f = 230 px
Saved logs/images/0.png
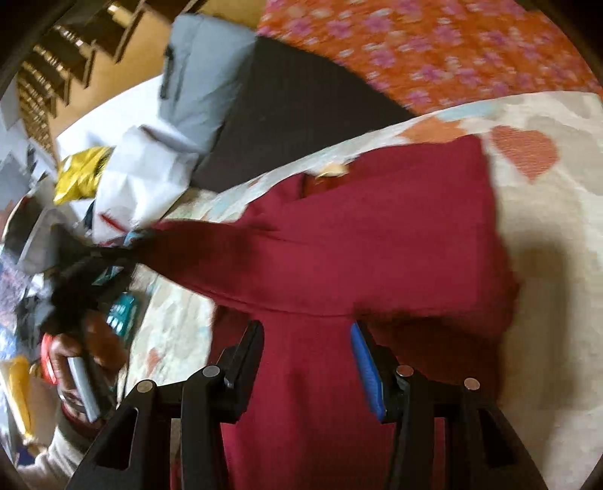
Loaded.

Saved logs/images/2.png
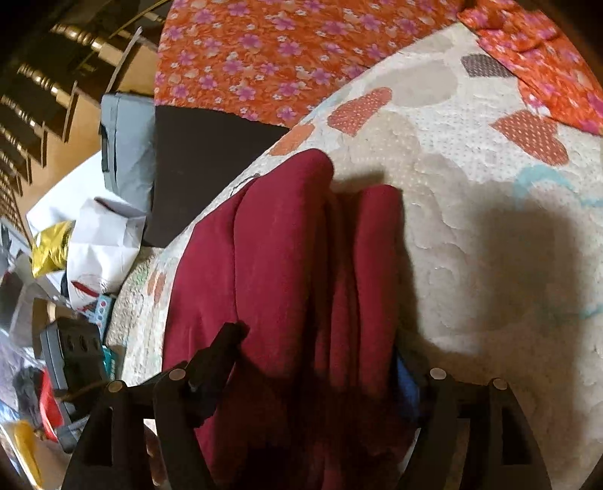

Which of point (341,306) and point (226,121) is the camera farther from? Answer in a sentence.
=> It would be point (226,121).
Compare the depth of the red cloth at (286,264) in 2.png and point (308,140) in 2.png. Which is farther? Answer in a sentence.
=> The farther one is point (308,140) in 2.png.
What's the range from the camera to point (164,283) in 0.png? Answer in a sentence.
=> It's 0.557 m away.
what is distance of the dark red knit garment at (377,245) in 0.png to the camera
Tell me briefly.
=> About 0.189 m from the camera.
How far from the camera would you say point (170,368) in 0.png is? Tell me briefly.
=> Around 0.366 m.
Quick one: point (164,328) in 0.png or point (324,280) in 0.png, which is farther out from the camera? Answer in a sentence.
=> Point (164,328) in 0.png is the farther one.
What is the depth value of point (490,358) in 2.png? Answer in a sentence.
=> The depth is 0.071 m.
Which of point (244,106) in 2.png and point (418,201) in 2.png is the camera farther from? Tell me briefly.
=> Looks like point (244,106) in 2.png.
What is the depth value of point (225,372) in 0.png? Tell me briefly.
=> 0.078 m, roughly.
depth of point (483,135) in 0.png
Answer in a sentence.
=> The depth is 0.170 m.
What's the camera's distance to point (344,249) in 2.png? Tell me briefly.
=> Close to 0.111 m.
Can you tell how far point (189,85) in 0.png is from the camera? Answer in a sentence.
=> The depth is 0.367 m.
